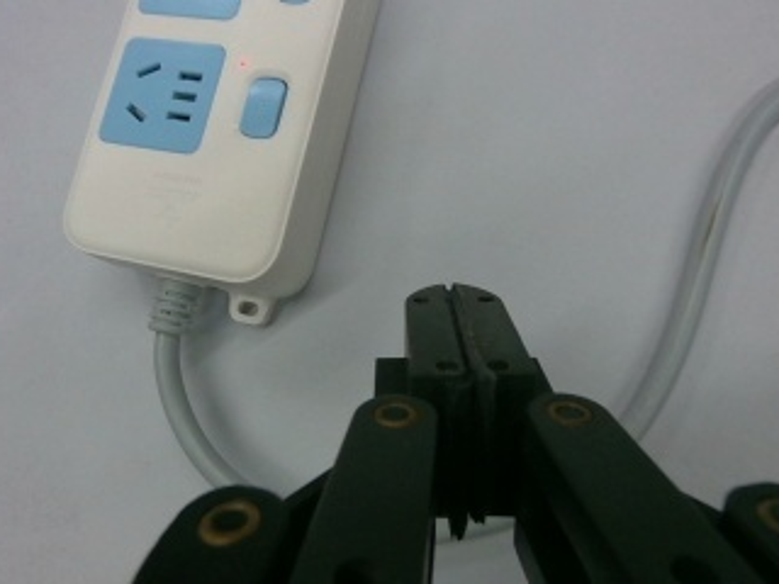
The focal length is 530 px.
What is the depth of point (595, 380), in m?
0.149
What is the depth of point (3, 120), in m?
0.200
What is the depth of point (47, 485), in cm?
17.1
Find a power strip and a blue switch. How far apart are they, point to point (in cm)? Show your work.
Power strip: at (203, 181), depth ≈ 14.7 cm
Blue switch: at (268, 91), depth ≈ 14.8 cm
Gap in the image plane ≈ 3.1 cm
Depth gap = 14.8 - 14.7 = 0.1 cm
Straight-line distance = √(gap in the image plane² + depth gap²) = √(3.1² + 0.1²) = 3.1 cm
